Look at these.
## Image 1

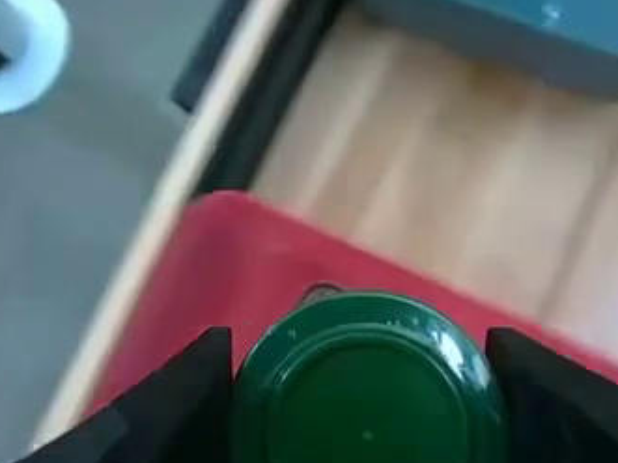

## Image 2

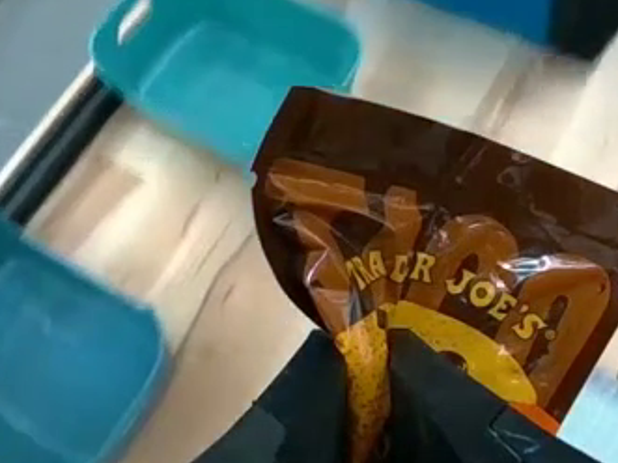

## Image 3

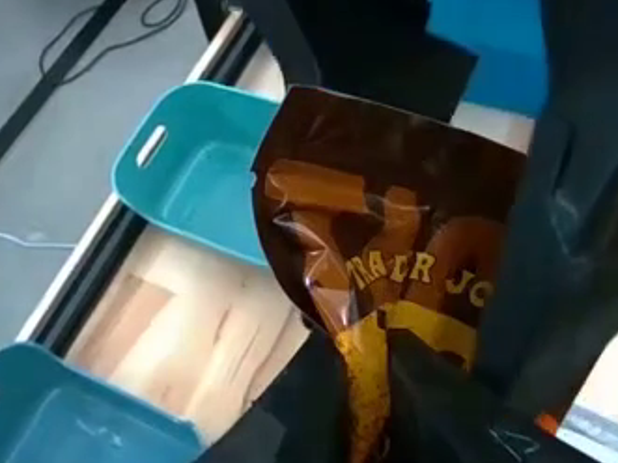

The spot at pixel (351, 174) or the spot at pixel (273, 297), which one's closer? spot at pixel (351, 174)
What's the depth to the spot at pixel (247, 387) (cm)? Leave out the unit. 37.9
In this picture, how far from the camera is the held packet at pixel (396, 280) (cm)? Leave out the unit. 10.1
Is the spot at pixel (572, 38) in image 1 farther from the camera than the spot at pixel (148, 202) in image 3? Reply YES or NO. NO
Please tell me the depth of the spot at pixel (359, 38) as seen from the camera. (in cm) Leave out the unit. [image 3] 13.0
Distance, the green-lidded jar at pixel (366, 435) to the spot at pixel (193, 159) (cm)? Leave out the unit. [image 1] 20.9
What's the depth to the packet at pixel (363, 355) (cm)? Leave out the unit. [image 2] 9.2
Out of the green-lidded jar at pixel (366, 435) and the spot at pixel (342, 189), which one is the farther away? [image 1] spot at pixel (342, 189)
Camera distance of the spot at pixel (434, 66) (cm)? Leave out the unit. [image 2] 42.3
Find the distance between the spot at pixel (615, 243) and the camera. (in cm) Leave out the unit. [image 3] 8.1
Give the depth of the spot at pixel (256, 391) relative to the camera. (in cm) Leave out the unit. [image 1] 9.1
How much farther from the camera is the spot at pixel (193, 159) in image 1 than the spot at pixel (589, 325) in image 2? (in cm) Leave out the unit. 17.1
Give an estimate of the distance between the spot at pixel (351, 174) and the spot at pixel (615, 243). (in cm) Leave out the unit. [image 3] 4.1
